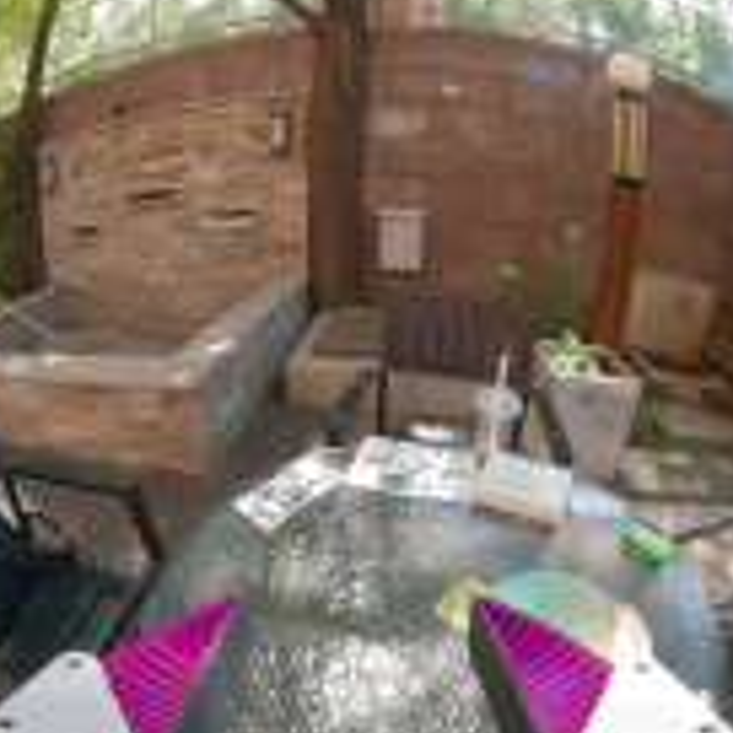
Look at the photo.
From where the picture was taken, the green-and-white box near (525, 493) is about 702 millimetres away.
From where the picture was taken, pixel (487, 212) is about 3352 millimetres away.
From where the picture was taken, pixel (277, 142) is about 3002 millimetres away.
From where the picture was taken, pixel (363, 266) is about 3598 millimetres away.
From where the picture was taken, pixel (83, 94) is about 3138 millimetres away.
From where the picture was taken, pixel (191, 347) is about 2125 millimetres away.
